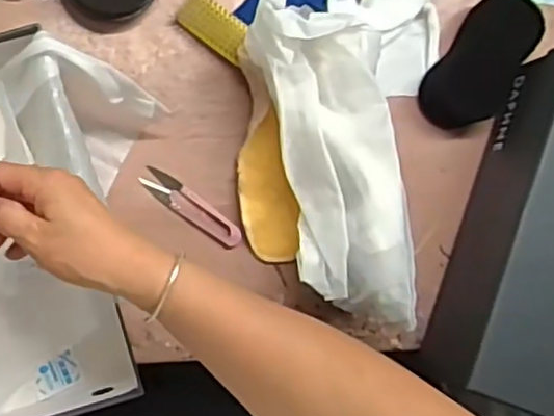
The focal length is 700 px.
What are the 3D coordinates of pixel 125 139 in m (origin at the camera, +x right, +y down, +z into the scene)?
(-0.139, -0.062, 0.628)

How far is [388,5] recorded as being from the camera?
0.681 metres

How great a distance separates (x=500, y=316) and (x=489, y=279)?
0.036 m

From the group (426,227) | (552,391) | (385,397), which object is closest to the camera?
(385,397)

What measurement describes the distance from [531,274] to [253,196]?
0.226 metres

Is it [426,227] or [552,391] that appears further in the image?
[426,227]

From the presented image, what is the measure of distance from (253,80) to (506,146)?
0.763 feet

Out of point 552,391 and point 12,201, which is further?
point 552,391

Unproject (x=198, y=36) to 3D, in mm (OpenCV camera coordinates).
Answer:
(-73, -155, 634)

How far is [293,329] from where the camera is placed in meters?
0.426

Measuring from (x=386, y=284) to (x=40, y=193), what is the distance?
0.962 feet

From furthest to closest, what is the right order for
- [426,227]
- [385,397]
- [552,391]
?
[426,227] > [552,391] > [385,397]

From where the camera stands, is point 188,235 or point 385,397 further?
point 188,235

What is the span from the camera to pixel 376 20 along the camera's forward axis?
0.670m

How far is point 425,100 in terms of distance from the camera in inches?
27.62

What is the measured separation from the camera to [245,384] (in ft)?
1.417

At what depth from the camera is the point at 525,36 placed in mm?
694

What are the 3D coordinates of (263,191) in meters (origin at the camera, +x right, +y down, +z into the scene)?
(-0.015, -0.014, 0.630)

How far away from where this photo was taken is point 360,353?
0.421 meters

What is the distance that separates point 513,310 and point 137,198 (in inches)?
12.42

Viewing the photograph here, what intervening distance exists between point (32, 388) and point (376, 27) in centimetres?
44.3

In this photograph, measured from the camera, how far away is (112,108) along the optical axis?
0.576m

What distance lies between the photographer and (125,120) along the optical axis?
0.585m
